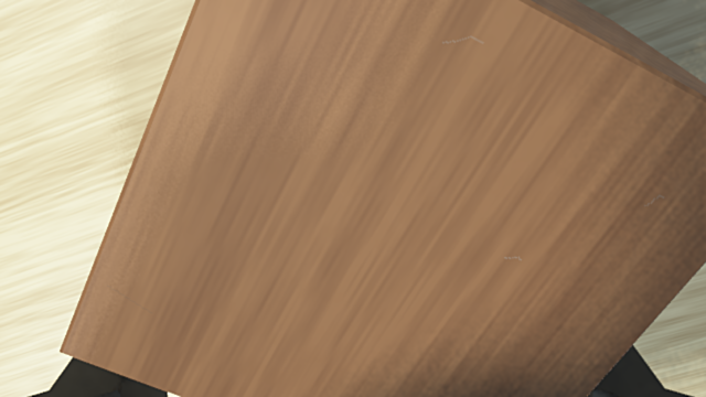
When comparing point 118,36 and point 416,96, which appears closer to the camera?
point 416,96

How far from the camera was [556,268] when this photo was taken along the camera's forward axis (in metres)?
0.07

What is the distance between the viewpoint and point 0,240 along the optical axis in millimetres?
140

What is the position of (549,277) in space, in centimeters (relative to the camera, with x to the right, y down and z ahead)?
(2.1, 0.8, 7.3)

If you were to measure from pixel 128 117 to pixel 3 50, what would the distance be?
0.02m

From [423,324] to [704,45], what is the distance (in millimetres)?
81

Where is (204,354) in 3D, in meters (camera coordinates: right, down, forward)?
(-0.017, 0.018, 0.078)

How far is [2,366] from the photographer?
155mm

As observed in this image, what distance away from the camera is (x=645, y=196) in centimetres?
6.8

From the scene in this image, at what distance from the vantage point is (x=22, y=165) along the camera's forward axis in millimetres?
132

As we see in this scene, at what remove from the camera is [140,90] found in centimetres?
12.5

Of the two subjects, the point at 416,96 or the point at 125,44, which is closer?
the point at 416,96

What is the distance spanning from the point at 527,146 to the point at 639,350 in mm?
105

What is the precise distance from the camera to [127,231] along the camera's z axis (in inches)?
2.79

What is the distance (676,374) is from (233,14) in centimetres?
13.8

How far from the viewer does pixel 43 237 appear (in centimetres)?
13.9

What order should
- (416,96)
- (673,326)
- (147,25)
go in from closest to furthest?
(416,96) < (147,25) < (673,326)
